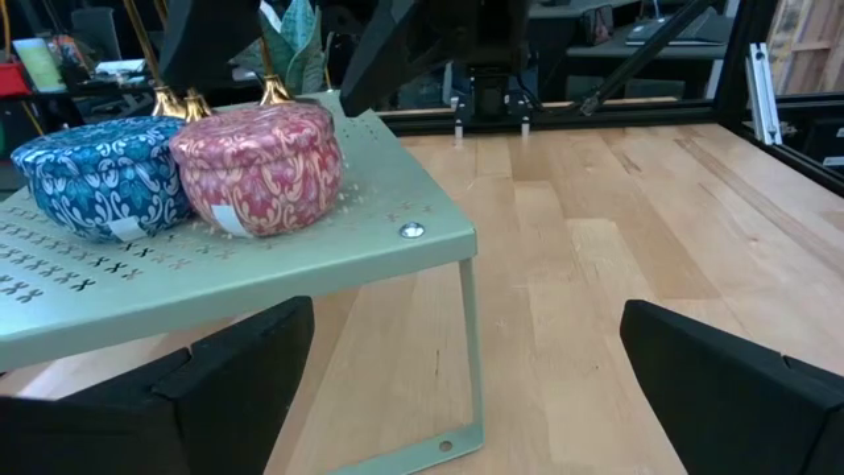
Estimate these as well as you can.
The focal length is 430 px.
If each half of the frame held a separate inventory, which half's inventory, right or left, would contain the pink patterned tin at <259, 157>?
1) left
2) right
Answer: 1) left
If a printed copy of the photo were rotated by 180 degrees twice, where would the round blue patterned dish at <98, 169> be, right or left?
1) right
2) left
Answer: 2) left
